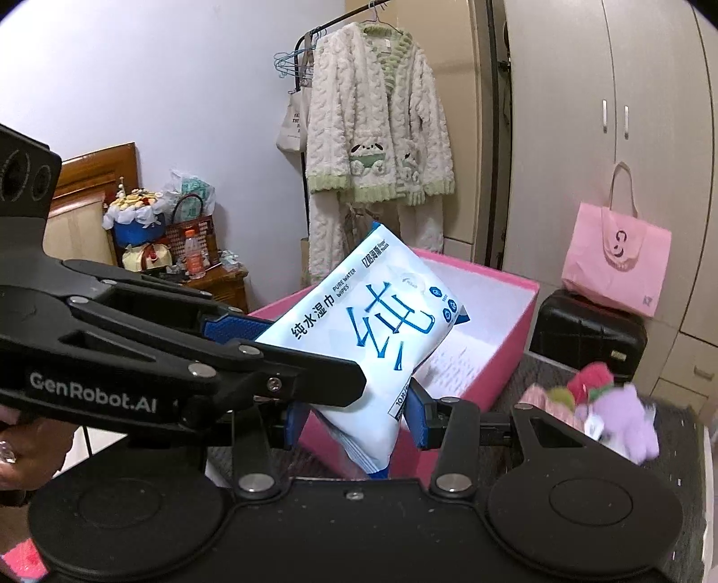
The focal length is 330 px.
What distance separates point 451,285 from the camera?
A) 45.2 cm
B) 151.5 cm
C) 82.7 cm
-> A
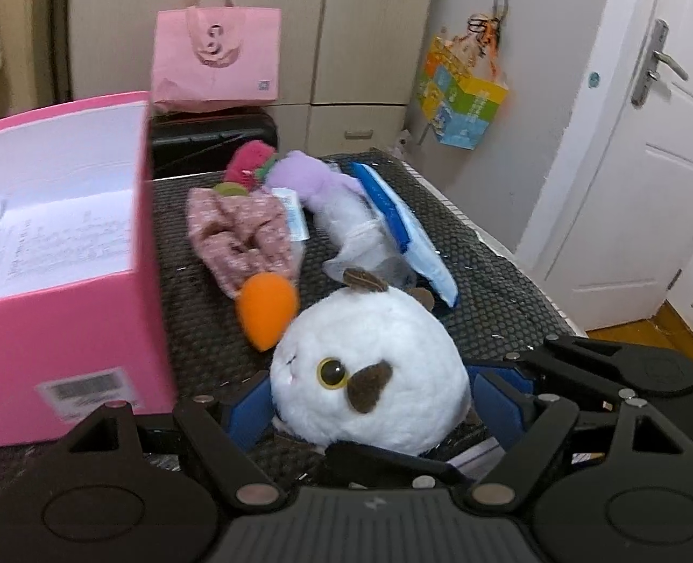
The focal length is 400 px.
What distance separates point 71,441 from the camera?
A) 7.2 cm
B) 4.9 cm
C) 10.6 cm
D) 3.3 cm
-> A
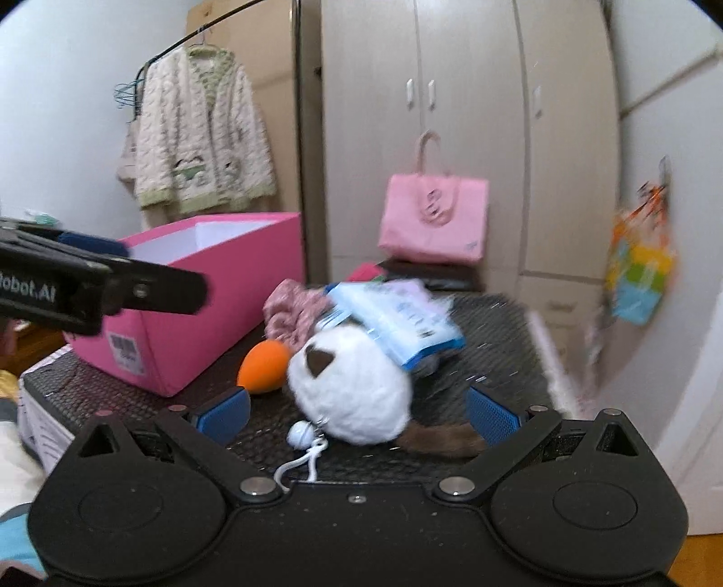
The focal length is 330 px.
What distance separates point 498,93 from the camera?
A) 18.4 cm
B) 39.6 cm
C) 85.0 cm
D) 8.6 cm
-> C
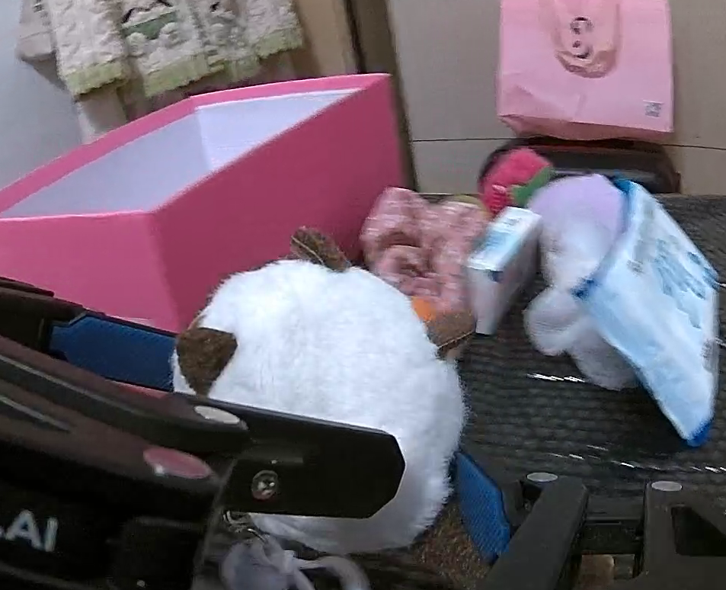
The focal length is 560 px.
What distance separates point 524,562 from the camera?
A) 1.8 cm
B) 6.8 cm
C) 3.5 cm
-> B
